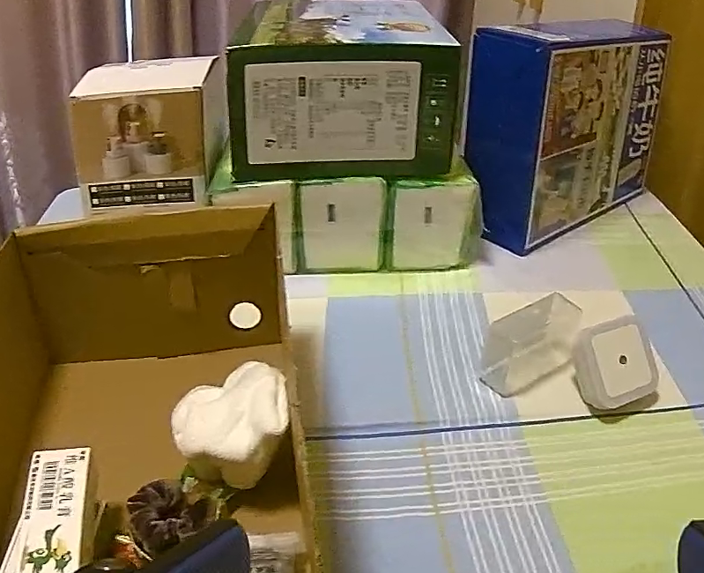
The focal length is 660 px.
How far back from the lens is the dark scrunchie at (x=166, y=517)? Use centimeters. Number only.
36.0
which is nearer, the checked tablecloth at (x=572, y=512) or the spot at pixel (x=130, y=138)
checked tablecloth at (x=572, y=512)
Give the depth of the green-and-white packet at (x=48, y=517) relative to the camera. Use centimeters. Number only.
32.4
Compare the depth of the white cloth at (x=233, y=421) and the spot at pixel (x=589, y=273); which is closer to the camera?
white cloth at (x=233, y=421)
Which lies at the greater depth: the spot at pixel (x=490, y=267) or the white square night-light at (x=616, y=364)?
spot at pixel (x=490, y=267)
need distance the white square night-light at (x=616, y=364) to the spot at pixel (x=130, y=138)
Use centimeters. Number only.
47.7
